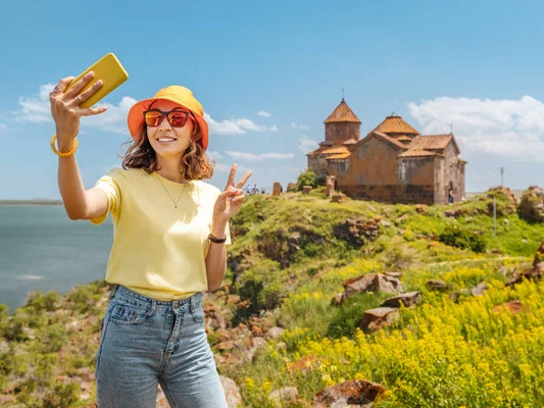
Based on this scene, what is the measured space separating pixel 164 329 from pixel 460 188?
95.2 feet

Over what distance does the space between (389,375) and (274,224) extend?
56.1 feet

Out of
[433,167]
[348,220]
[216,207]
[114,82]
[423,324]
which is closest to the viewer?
[114,82]

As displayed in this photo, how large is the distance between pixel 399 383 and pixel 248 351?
6149 mm

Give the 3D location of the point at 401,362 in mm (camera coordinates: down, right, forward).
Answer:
(1383, 1129, 4365)

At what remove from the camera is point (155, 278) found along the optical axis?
8.12ft

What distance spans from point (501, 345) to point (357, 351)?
4.86ft

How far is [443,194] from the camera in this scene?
2633 centimetres

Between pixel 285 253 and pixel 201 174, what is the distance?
17549mm

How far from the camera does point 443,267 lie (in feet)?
40.4

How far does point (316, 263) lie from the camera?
18.6 meters

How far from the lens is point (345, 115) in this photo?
32523 millimetres

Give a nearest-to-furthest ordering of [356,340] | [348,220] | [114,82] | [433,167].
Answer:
[114,82] → [356,340] → [348,220] → [433,167]

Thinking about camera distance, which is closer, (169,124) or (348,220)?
(169,124)

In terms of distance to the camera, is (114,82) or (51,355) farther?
(51,355)

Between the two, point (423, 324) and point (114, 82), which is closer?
point (114, 82)

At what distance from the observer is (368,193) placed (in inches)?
1070

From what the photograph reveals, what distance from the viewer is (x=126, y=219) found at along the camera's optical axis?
8.30 feet

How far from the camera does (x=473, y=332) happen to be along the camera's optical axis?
5799mm

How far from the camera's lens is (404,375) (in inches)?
162

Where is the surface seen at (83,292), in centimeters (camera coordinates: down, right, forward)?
(441, -942, 2538)

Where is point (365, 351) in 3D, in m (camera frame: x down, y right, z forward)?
(1.50, 0.95, 5.09)

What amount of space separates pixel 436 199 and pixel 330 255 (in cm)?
908
